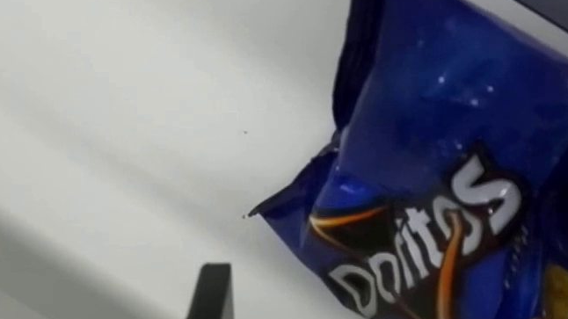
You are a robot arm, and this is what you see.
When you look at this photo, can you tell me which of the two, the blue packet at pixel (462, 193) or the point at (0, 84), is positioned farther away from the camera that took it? point at (0, 84)
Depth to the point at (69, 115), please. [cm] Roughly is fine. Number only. 28
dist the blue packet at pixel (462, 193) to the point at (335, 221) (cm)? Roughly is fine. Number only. 4
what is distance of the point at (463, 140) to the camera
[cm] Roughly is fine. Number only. 16
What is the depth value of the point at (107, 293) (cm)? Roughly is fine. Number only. 35
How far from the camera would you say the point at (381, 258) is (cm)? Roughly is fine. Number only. 18
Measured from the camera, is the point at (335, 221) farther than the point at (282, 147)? nope
